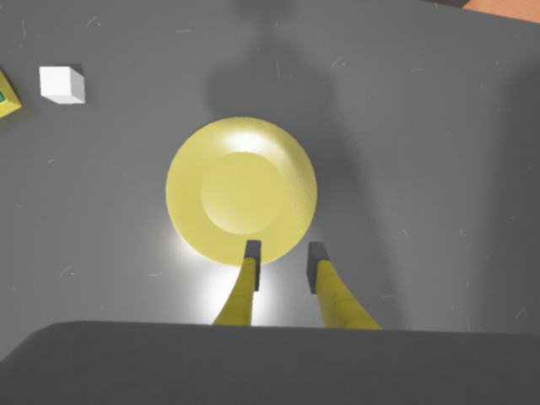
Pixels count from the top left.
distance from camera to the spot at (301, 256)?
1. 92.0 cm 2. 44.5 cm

2

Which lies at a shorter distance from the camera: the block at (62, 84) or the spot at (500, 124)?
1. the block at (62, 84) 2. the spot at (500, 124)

1

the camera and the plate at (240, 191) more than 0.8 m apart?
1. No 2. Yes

1

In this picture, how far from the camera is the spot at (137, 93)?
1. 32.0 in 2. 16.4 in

2

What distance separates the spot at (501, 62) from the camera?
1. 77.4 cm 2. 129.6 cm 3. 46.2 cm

3

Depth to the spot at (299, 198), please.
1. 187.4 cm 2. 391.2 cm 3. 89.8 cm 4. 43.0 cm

4

